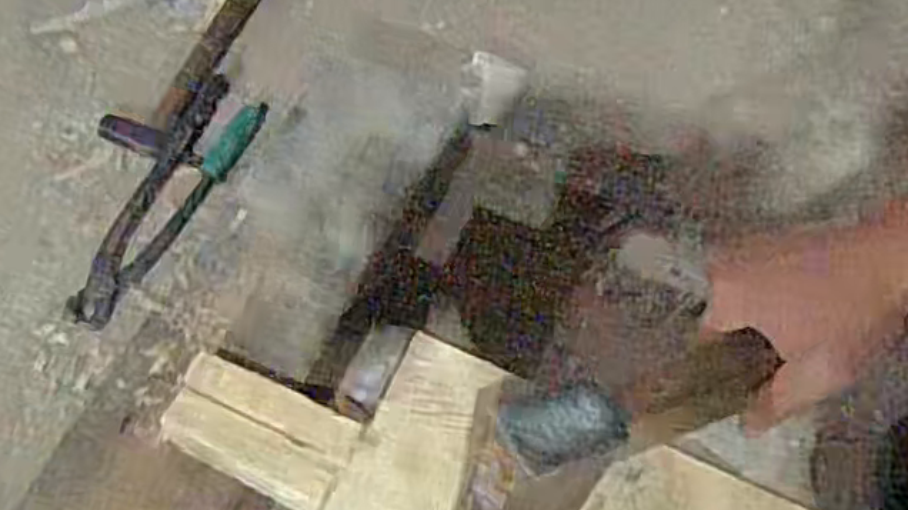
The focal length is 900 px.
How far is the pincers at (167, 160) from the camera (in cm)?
69.5
